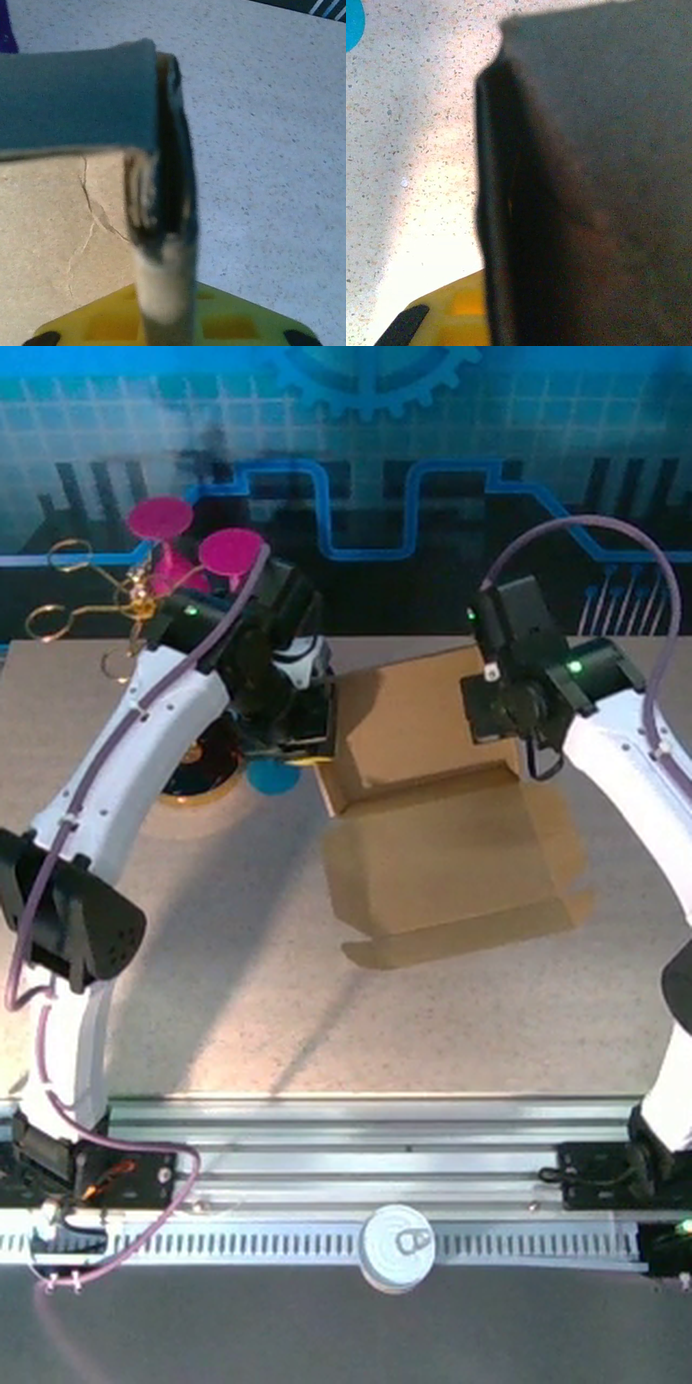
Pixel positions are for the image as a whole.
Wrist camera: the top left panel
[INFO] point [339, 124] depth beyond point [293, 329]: 13.5 inches
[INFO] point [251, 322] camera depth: 2.7 inches
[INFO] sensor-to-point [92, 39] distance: 15.0 inches
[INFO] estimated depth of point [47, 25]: 14.8 inches
